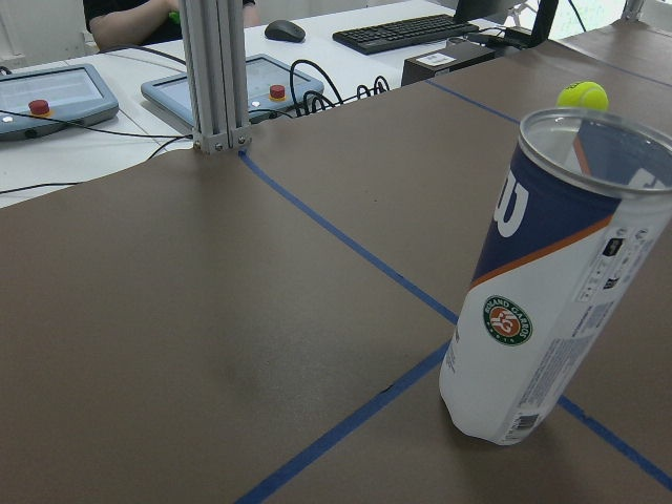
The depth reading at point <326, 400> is 35.2 cm.
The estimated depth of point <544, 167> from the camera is 20.9 cm.
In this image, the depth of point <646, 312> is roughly 44.0 cm.
